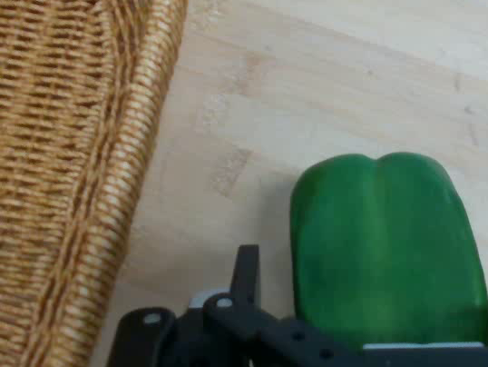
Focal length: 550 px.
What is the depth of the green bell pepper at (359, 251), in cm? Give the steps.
Physical span ≈ 5.9 cm
Opposite edges: (293, 254), (475, 247)
Apparent span = √((475 − 293)² + (254 − 247)²) = 182 px
Depth = focal length × physical span / apparent span = 550 × 5.9 / 182 = 17.8 cm
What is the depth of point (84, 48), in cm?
25.1
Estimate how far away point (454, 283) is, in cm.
16.9
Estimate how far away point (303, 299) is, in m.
0.17
